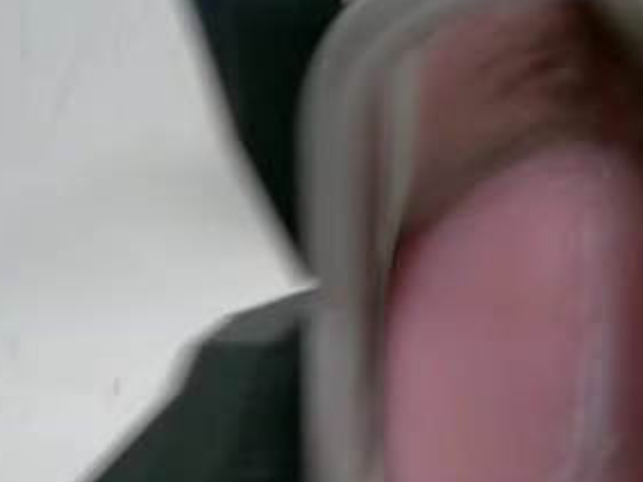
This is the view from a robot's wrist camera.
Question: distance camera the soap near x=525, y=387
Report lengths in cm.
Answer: The soap near x=525, y=387 sits about 6 cm away.

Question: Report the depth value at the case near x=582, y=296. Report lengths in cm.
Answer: 6 cm, roughly.

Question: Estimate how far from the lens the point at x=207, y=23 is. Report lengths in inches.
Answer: The point at x=207, y=23 sits about 3 in away.

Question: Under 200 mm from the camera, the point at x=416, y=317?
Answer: Yes

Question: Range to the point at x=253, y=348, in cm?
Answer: That's 7 cm.

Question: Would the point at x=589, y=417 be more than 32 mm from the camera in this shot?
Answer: Yes

